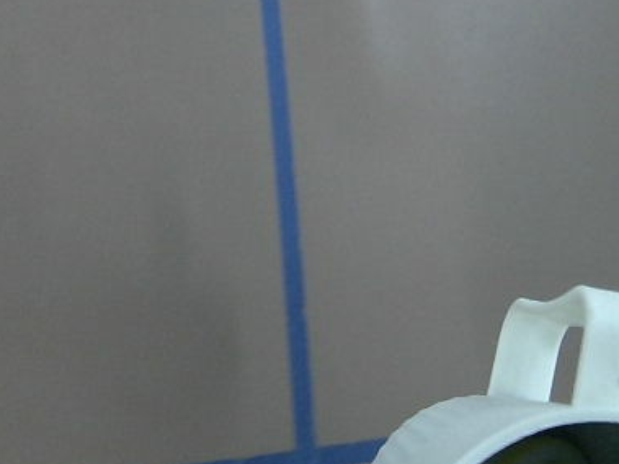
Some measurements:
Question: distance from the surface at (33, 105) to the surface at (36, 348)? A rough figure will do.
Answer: 12 cm

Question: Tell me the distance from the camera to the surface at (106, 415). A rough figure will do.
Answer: 34 cm

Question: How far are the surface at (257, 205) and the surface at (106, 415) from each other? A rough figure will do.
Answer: 12 cm

